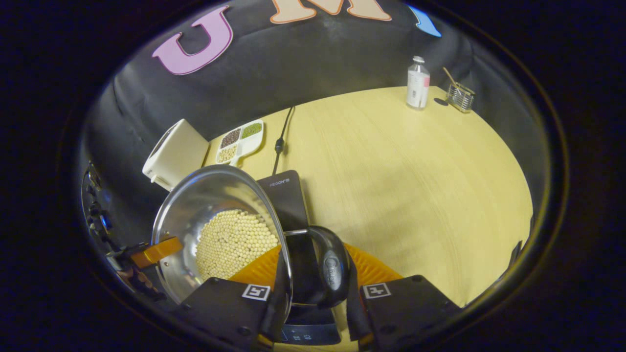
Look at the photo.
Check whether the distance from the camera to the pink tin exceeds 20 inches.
No pink tin visible.
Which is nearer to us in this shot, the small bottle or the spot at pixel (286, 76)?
small bottle
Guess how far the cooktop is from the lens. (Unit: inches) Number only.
9
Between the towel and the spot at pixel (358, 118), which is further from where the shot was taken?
Can't see any towel.
